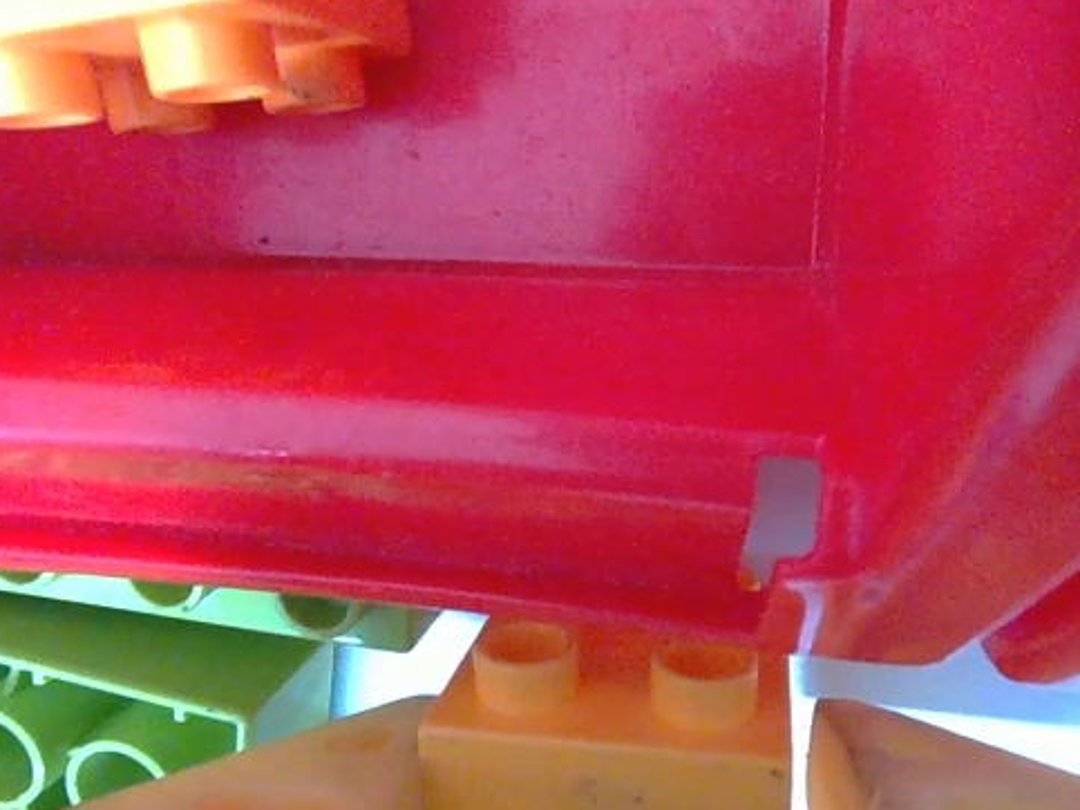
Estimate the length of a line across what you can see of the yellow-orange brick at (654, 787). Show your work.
Real span ~ 3.1 cm
Opposite edges: (423, 787), (790, 787)
Apparent span = 790 - 423 = 367 px
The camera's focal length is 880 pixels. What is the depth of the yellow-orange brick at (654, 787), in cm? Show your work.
Depth = focal length * real span / apparent span = 880 * 3.1 / 367 = 7.4 cm
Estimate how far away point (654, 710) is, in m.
0.08
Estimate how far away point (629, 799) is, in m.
0.07
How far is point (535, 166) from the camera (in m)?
0.09
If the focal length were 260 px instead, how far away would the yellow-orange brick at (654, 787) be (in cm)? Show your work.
Depth = focal length * real span / apparent span = 260 * 3.1 / 367 = 2.2 cm
